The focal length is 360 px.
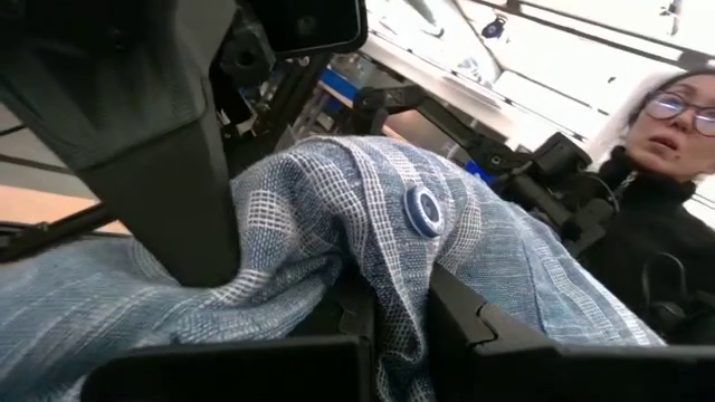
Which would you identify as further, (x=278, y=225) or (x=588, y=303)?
(x=588, y=303)

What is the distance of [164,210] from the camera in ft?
0.225

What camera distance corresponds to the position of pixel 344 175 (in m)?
0.076

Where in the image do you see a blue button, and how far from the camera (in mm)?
(425, 210), 80 mm

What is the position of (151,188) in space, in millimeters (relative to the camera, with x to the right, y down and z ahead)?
(-39, -3, 68)

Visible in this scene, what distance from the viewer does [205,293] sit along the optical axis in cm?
6.9

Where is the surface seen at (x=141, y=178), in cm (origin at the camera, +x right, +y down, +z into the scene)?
(-4.1, -0.5, 6.7)

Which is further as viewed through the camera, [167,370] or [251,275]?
[251,275]

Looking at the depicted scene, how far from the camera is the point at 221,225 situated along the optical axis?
0.070m

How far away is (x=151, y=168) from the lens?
67 millimetres

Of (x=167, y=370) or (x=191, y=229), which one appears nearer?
(x=167, y=370)

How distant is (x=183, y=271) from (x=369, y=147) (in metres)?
0.046

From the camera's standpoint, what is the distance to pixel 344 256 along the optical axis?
0.083 metres

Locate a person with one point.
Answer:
[670, 146]

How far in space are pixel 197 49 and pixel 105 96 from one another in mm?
20

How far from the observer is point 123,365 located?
3.6cm

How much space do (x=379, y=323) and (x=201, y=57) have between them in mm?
64

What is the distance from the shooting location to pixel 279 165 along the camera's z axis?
79mm
